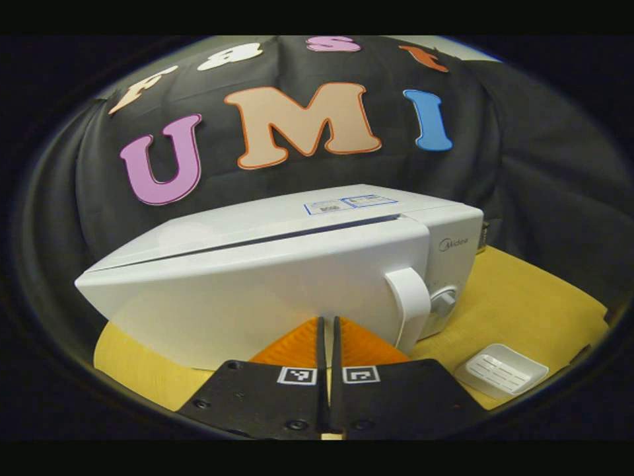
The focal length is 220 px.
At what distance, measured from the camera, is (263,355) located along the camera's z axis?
0.287 feet

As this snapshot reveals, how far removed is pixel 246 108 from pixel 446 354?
65.7 centimetres

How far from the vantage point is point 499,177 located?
0.467 m

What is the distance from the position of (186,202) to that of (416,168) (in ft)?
2.077

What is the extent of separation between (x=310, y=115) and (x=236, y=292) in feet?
1.609

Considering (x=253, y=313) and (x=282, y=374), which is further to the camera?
(x=253, y=313)

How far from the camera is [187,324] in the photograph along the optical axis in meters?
0.129

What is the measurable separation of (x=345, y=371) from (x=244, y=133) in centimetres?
52.2

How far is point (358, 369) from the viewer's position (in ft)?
0.224

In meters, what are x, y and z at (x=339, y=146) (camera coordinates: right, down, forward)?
(0.052, -0.257, 0.475)

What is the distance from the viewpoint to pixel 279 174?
18.81 inches

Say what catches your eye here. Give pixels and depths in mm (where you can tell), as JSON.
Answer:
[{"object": "round knob", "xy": [444, 303], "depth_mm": 161}, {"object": "yellow table", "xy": [520, 297]}, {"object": "small white ribbed tray", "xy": [501, 370]}]

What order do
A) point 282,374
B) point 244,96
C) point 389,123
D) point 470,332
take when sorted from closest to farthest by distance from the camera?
point 282,374 → point 470,332 → point 244,96 → point 389,123

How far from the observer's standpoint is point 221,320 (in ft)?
0.424

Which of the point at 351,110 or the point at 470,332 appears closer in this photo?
the point at 470,332

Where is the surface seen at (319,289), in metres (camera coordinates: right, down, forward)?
(0.001, 0.036, 0.124)

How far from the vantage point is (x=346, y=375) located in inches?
2.58

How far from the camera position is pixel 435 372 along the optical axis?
0.057 m
